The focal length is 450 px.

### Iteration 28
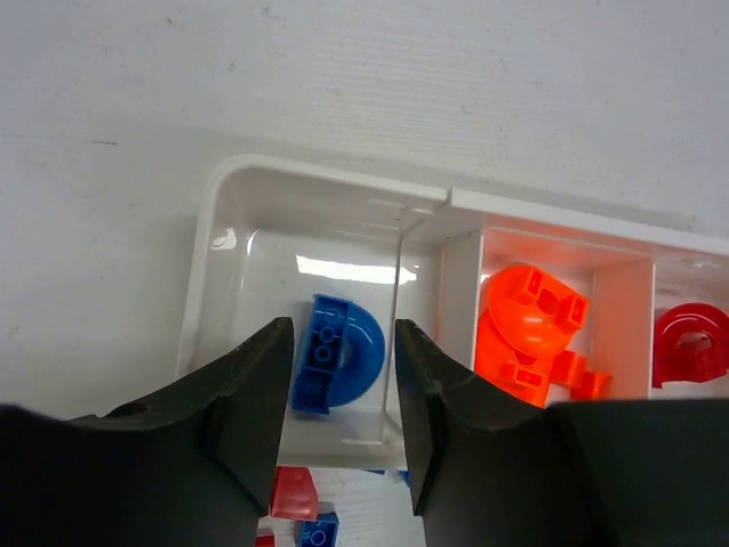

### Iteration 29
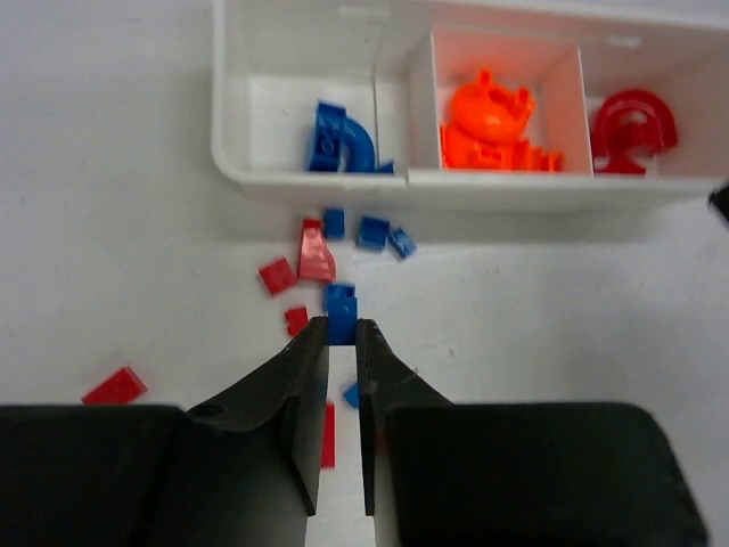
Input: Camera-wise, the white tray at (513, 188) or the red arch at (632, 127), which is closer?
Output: The white tray

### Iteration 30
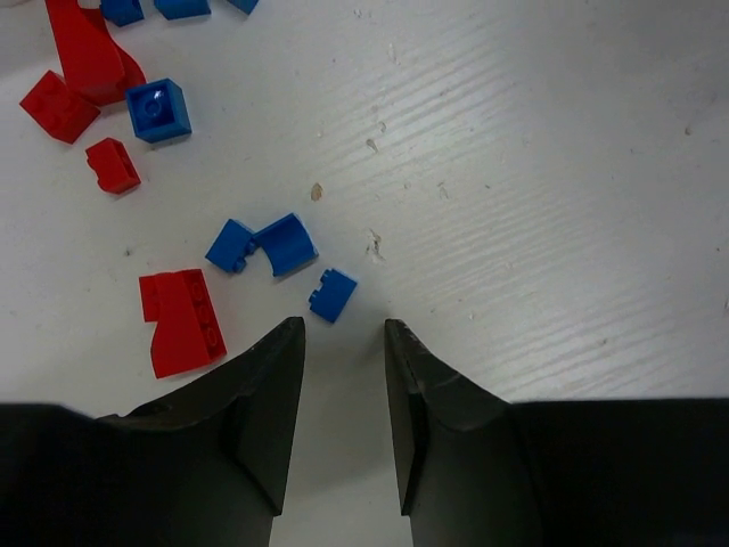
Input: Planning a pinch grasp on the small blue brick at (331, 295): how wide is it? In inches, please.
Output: ~0.4 in
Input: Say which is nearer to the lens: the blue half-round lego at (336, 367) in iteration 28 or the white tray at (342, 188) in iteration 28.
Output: The white tray
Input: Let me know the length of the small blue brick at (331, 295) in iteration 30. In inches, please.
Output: ~0.7 in
